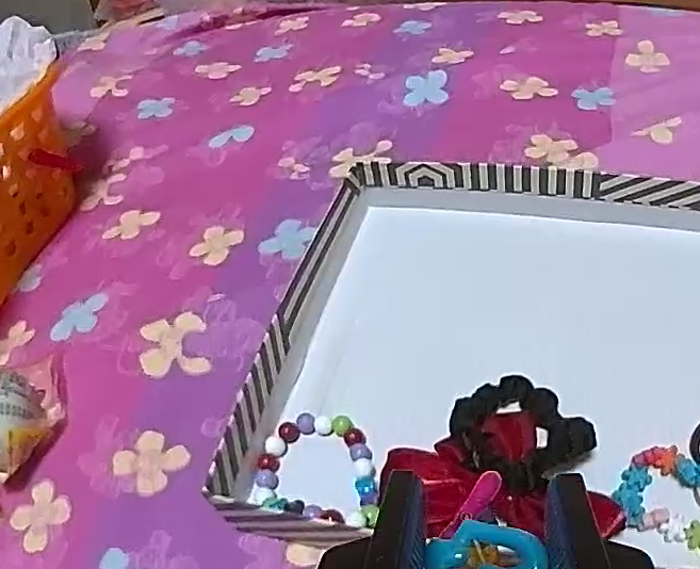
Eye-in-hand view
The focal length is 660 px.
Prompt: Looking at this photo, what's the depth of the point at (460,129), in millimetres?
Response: about 474 mm

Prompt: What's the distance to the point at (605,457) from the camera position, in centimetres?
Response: about 26.5 cm

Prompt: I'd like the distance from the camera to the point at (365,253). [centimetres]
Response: about 38.8 cm

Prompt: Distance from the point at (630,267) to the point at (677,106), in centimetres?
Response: about 19.4 cm

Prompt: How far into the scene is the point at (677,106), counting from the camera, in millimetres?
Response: about 448 mm

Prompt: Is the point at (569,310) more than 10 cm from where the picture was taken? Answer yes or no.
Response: yes

